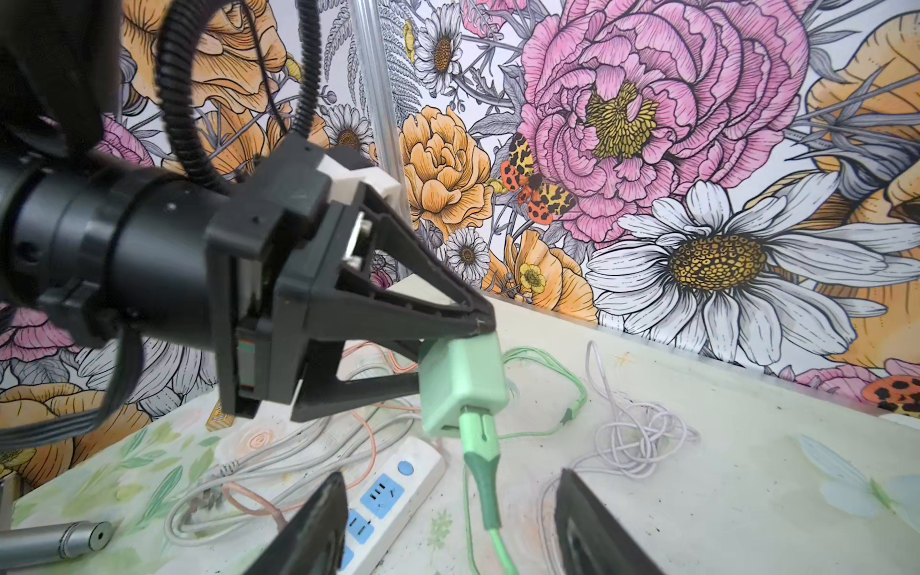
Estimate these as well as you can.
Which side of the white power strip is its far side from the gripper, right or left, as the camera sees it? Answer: left
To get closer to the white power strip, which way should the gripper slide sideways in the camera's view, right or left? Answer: left
